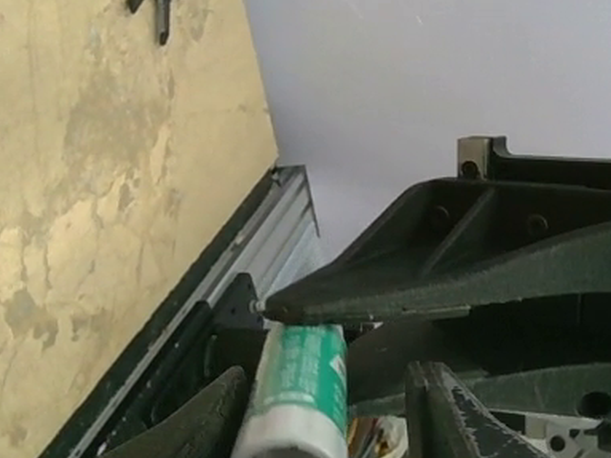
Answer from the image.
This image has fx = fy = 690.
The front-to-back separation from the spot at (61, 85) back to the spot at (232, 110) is 22.1 cm.
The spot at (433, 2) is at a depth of 68.5 cm.
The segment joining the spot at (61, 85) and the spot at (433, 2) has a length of 38.2 cm.
